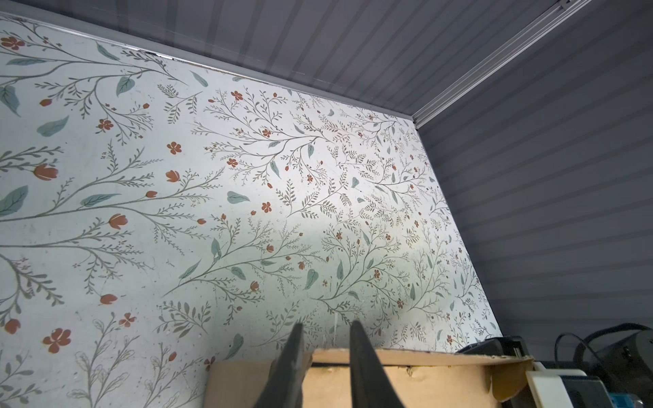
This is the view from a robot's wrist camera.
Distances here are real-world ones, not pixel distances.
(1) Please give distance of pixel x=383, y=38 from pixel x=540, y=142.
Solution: 49.6 cm
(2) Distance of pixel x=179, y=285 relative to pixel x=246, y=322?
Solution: 8.8 cm
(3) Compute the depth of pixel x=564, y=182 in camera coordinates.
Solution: 58.0 cm
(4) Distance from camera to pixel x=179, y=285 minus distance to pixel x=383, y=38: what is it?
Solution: -23.5 cm
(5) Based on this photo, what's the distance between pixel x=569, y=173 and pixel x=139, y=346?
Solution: 88.7 cm
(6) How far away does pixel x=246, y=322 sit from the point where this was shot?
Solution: 28.6 cm
